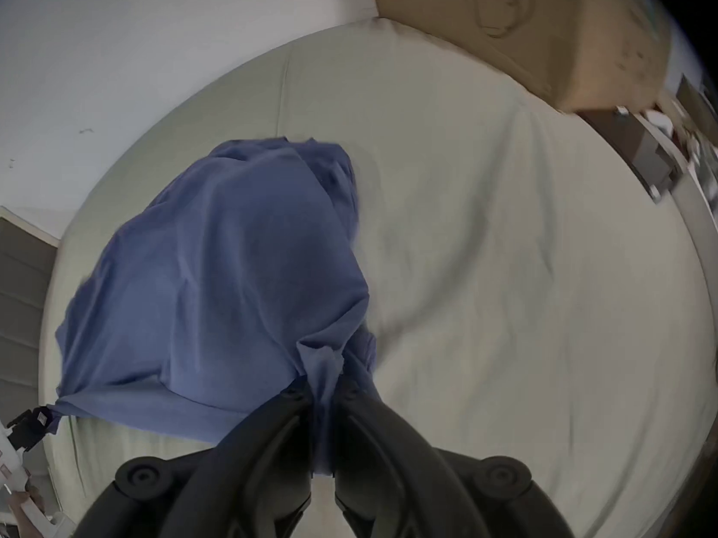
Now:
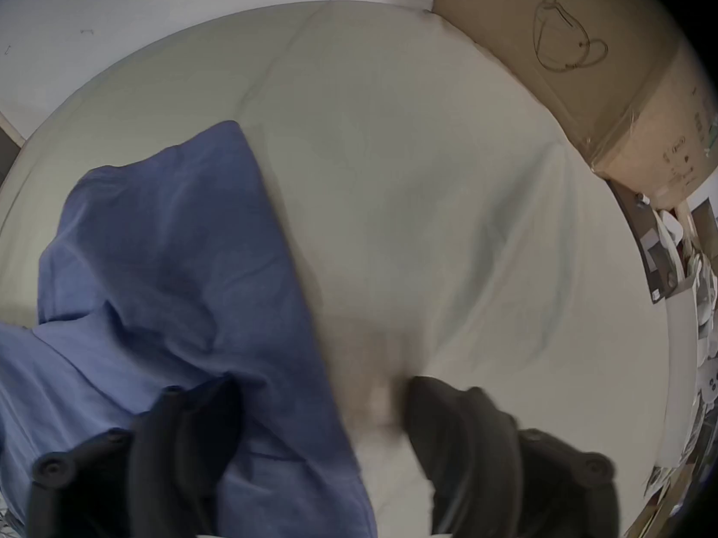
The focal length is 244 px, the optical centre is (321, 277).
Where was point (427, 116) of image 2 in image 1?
[403, 128]
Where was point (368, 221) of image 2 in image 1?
[387, 217]
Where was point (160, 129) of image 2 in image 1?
hidden
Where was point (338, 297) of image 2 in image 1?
[384, 268]
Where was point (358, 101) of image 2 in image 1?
[352, 137]
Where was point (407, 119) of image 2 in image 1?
[390, 138]
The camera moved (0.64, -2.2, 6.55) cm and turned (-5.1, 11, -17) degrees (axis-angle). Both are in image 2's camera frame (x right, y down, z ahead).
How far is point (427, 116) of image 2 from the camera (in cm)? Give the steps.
Same point in image 1: (403, 128)
Lens distortion: too large to triangulate
Depth by eye ~ 14.6 cm
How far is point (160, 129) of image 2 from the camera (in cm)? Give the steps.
Same point in image 1: hidden, so can't triangulate
Depth by eye ~ 15.7 cm
